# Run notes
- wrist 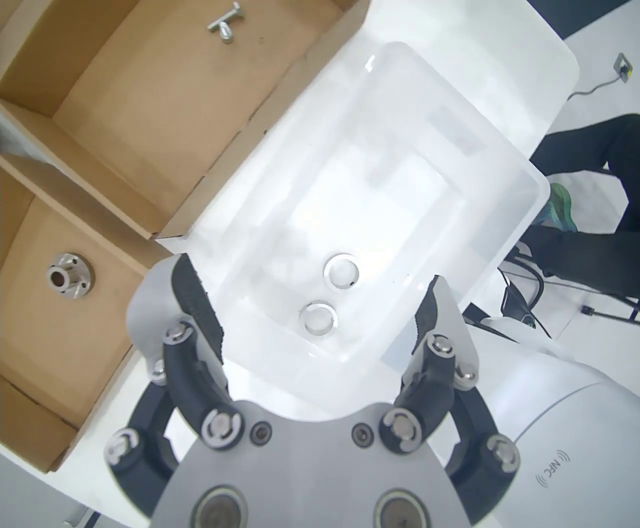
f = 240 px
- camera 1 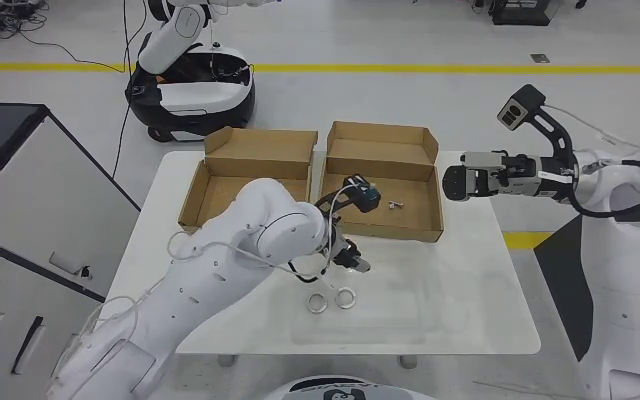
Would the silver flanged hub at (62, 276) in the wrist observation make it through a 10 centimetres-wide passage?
yes
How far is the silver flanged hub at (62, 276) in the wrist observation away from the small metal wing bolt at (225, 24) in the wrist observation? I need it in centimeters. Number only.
33.3
